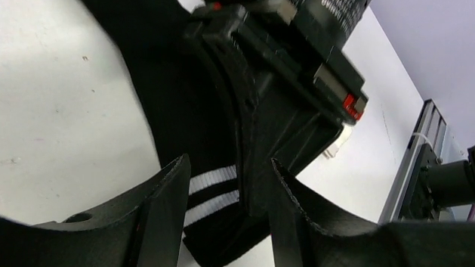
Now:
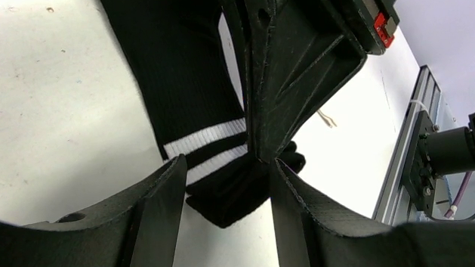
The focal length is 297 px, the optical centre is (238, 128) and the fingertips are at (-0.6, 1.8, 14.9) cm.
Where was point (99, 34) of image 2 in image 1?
[121, 78]
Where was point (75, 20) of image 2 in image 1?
[103, 67]
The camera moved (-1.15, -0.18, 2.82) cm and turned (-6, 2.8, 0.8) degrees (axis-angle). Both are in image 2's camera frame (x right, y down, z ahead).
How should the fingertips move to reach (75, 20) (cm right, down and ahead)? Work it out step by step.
Match in image 1: (103, 67)
Lens distortion: small
Corrected for the turn = (103, 67) rotated by (6, -2.8, -0.8) degrees = (80, 34)
Disparity in y = 34 - 20 = 14 px
Pixels from centre = 34 - 128 = -94 px
Depth = (focal length · move down - pixels from centre · move ahead) / disparity = (297 · (-0.18) - (-94) · 2.82) / 14 = (-53.46 - (-265.08)) / 14 = 211.62 / 14 = 15.1 cm
Right of the camera ≈ -8.4 cm
Down from the camera ≈ -5.6 cm
Offset = (right, down, depth) - fingertips = (-8.4, -5.6, 15.1) - (-0.6, 1.8, 14.9) = (-7.8, -7.4, 0.2) cm
Would closing now pinch that exact spot? no
